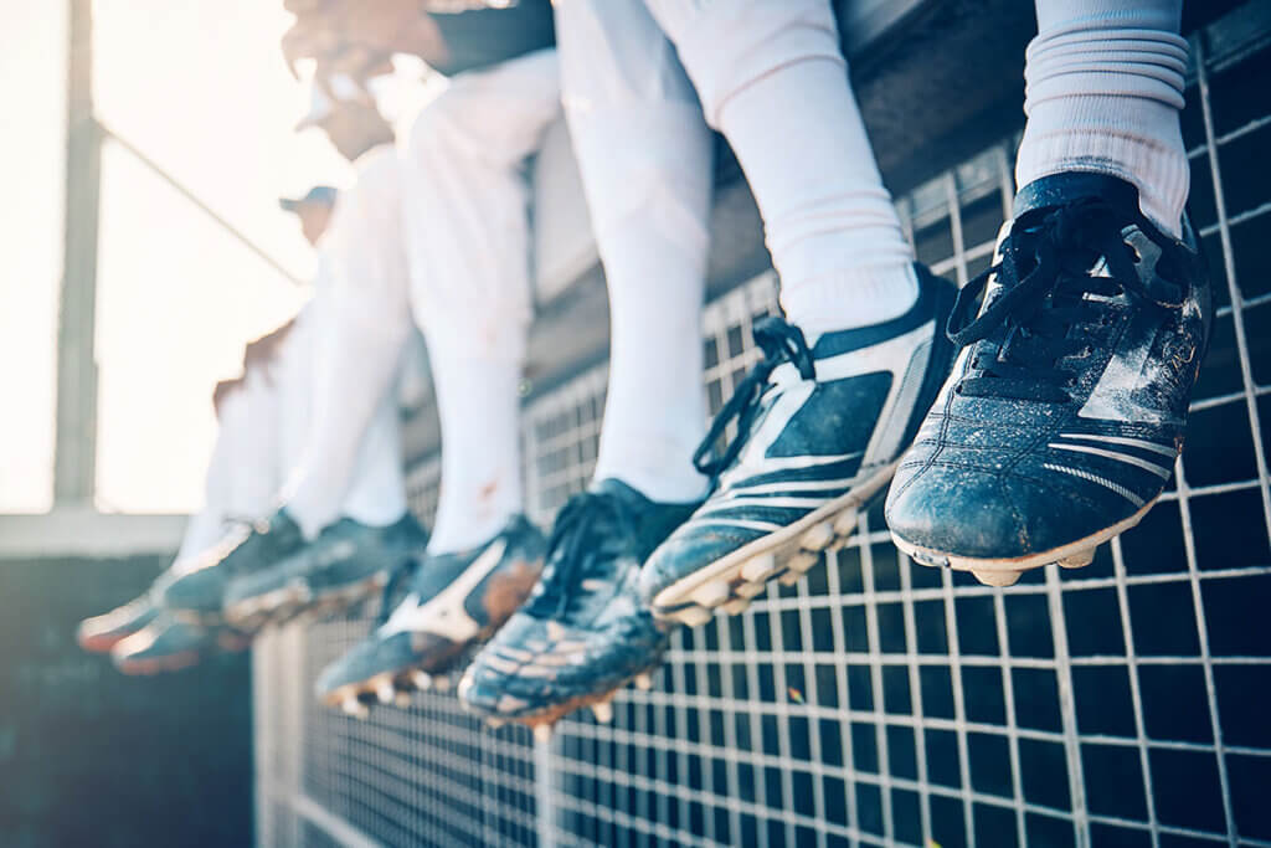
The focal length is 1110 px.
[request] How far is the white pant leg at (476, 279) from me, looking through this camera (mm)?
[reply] 1073 mm
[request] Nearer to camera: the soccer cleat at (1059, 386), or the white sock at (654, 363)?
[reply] the soccer cleat
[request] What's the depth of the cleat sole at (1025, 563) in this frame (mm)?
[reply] 471 mm
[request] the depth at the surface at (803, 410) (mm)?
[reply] 622 mm
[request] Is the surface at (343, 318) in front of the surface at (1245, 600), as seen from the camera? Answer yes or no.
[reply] no
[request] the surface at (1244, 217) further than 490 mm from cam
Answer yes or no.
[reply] yes
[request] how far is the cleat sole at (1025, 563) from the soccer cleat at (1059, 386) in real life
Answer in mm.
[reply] 85 mm
